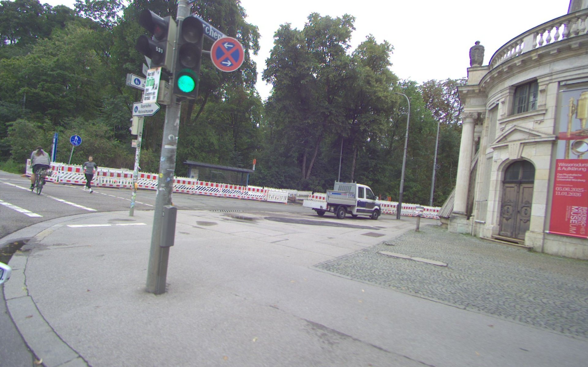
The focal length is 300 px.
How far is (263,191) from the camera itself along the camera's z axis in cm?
2650

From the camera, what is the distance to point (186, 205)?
52.8 feet

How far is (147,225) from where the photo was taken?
850 cm

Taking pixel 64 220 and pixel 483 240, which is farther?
pixel 483 240

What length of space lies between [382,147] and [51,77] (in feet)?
132

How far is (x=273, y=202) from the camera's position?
89.7ft

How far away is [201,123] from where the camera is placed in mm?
32534

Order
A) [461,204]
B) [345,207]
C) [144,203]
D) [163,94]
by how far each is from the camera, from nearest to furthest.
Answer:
[163,94] < [144,203] < [461,204] < [345,207]

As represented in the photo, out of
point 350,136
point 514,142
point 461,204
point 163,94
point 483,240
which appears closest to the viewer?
point 163,94

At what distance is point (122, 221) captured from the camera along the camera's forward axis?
8.64 metres

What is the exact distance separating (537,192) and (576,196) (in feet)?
3.47

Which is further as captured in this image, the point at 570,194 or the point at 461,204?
the point at 461,204

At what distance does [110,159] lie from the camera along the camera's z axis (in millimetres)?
26294

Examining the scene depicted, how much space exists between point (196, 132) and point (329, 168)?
17.5 meters

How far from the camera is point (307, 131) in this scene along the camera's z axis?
3647 cm

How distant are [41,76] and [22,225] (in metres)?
30.6

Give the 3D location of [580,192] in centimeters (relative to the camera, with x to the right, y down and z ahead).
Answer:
(953, 4, 1010)

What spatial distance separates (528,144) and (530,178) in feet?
4.34

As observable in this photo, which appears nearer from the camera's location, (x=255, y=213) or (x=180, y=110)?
(x=180, y=110)

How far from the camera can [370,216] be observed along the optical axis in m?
21.2

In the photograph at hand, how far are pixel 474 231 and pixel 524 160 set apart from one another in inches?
158

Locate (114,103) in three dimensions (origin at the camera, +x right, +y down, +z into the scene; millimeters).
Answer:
(-16067, -7542, 26800)

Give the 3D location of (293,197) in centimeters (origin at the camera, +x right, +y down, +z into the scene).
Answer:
(-19, 60, 3189)
